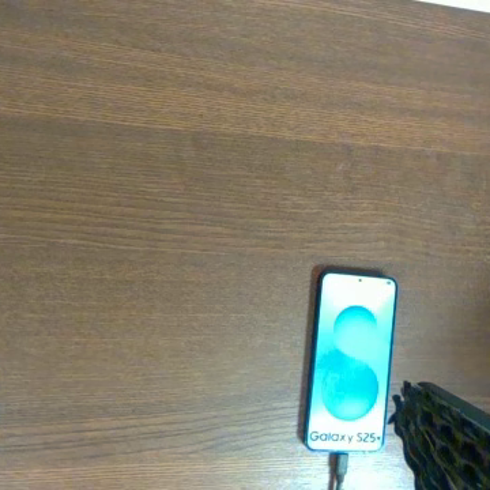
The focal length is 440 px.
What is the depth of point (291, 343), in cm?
39.3
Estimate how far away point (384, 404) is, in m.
0.399
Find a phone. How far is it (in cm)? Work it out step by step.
Location: (355, 308)
Edge pixels: (342, 451), (358, 275)
Size in pixels = sqrt((358 - 342)**2 + (451 - 275)**2) = 177 px
True size ~ 15.8 cm
Depth = focal length * true size / size in pixels = 440 * 15.8 / 177 = 39.3 cm
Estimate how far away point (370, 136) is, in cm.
41.5
